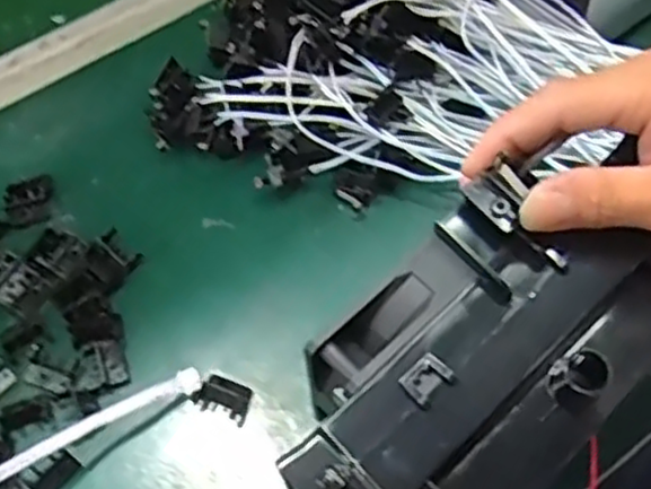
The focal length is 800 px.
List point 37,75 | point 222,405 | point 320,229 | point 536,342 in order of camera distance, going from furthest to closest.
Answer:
point 37,75 → point 320,229 → point 222,405 → point 536,342

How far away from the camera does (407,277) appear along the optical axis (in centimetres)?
29.8

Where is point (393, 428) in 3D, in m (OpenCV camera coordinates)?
(0.023, 0.063, 0.270)

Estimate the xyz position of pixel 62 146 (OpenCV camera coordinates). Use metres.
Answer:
(-0.165, -0.062, 0.515)

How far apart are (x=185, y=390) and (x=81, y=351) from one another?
2.47 inches

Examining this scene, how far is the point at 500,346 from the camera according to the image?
283 millimetres

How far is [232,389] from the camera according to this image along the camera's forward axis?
1.379 ft

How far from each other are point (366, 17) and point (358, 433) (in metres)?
0.280

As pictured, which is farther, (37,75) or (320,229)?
(37,75)

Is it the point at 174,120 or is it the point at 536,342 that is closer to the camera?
the point at 536,342

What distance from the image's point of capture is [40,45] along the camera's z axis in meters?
0.565

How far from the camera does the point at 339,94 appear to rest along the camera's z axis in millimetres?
466

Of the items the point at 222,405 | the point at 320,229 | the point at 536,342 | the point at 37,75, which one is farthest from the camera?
the point at 37,75

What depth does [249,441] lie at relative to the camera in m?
0.412

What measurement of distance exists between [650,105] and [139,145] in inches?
12.91

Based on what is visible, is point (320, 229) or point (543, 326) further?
point (320, 229)

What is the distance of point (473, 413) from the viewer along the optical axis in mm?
272

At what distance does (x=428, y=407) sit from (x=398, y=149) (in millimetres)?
211

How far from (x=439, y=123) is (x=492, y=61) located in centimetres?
4.8

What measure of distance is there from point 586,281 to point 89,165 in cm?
32.9

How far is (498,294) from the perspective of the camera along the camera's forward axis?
289 millimetres

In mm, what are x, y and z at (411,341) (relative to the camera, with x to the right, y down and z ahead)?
(31, 35, 285)

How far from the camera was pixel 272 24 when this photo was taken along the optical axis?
19.26 inches
